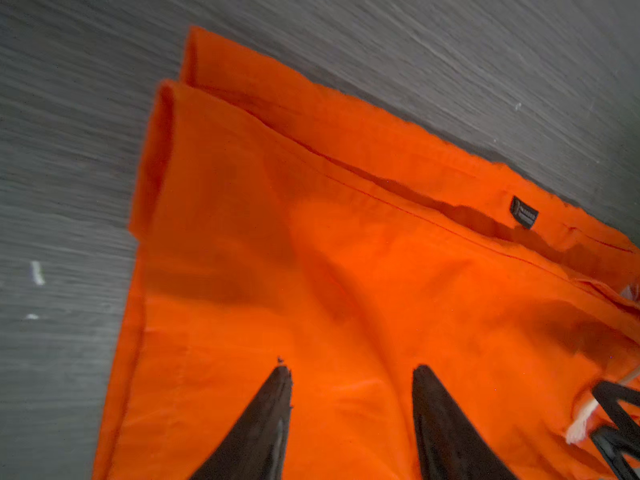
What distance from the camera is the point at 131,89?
115mm

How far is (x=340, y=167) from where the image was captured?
13.4 cm

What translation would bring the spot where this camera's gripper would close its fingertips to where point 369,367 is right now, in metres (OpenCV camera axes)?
(0.018, 0.018, 0.053)

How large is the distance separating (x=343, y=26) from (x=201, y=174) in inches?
3.75

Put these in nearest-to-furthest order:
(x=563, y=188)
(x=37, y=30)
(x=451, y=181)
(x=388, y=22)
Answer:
(x=37, y=30), (x=388, y=22), (x=451, y=181), (x=563, y=188)

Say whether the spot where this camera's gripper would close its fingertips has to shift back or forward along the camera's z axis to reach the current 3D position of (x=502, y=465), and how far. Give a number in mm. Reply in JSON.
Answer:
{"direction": "back", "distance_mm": 40}

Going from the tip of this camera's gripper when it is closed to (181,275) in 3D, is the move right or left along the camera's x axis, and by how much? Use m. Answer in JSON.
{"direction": "left", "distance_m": 0.068}

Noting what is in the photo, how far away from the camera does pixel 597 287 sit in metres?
0.194

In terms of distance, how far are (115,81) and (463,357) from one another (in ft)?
0.796

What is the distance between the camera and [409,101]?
0.479 feet

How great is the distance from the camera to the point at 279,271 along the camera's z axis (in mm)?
130

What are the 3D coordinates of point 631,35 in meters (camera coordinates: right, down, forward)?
(0.250, -0.155, 0.184)

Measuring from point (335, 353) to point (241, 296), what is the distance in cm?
5.6

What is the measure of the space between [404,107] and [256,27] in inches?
3.24

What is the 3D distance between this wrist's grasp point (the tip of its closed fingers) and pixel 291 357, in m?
0.053

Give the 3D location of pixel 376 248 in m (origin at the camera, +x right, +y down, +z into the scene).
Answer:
(0.032, 0.004, 0.148)

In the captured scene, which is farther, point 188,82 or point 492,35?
point 492,35

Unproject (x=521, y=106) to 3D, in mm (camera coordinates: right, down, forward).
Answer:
(139, -86, 169)

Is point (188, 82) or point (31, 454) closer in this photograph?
point (188, 82)

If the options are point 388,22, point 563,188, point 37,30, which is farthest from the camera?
point 563,188

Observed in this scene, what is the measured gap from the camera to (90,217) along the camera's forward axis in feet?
0.402

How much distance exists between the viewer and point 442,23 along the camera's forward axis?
0.464 ft

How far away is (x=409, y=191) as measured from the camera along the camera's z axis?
0.150m

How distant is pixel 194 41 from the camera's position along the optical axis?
0.364 feet

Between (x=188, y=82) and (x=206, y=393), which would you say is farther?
(x=206, y=393)

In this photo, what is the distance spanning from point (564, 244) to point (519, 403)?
0.132m

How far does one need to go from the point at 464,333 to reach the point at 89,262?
21.5 centimetres
